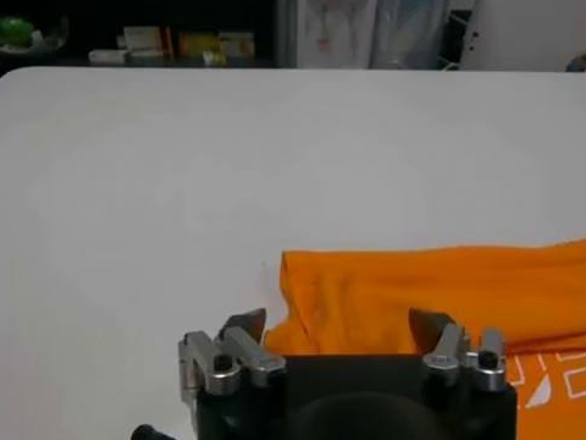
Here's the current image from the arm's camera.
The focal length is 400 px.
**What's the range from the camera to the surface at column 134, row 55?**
1688 millimetres.

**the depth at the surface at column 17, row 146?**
414 millimetres.

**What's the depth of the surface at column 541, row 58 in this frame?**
2034 millimetres.

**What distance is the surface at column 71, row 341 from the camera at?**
236 millimetres.

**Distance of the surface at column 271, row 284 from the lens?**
271 millimetres.

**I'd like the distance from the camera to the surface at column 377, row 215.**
331 millimetres.

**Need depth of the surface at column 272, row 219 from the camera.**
327 millimetres.

